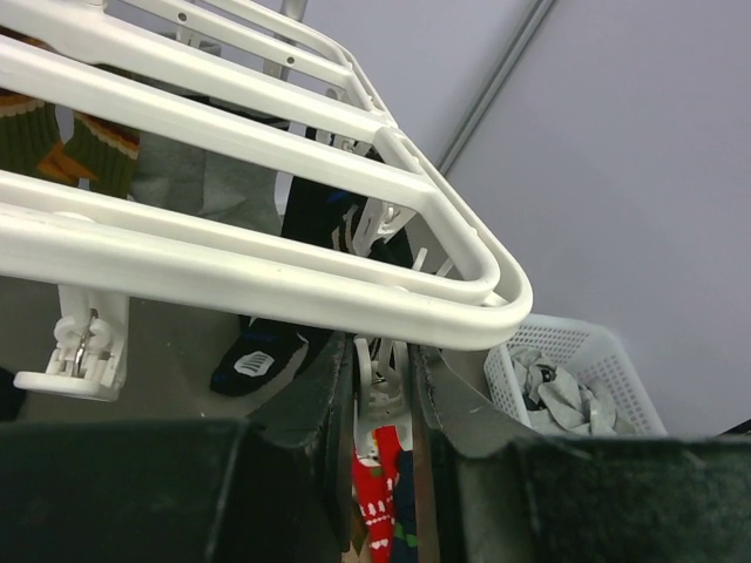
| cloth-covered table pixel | Not in the image |
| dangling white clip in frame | Yes |
